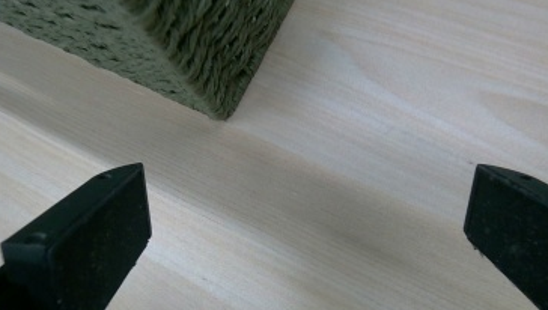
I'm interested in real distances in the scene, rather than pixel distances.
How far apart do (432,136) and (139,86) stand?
163mm

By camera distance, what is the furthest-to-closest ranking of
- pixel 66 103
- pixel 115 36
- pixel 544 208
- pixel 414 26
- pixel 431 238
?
pixel 66 103 > pixel 414 26 > pixel 431 238 > pixel 115 36 > pixel 544 208

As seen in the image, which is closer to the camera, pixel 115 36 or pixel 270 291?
pixel 115 36

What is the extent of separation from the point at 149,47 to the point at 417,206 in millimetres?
132

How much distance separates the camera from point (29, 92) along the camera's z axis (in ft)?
0.668

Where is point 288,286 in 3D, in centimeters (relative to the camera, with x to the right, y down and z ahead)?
(0.7, 6.2, 15.4)

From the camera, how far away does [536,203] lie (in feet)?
0.228

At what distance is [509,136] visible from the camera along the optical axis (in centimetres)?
15.3

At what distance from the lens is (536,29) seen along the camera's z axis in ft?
0.530

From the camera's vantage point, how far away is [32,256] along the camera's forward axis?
5.5 centimetres

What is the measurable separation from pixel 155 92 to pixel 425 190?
0.152m

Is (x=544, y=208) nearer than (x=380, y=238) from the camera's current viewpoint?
Yes

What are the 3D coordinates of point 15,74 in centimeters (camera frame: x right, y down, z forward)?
(-16.4, -5.1, 20.8)

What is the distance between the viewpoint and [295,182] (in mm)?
164

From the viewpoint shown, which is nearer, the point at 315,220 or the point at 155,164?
the point at 315,220

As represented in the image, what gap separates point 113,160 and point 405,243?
0.521ft

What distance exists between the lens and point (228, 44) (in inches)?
5.75

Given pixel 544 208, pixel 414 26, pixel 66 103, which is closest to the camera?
pixel 544 208

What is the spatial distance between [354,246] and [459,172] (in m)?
0.061

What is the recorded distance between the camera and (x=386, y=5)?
0.177 meters

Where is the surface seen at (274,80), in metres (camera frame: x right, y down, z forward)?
(0.000, -0.041, 0.178)

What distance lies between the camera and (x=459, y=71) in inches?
6.41

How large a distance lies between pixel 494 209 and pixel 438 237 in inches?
2.93
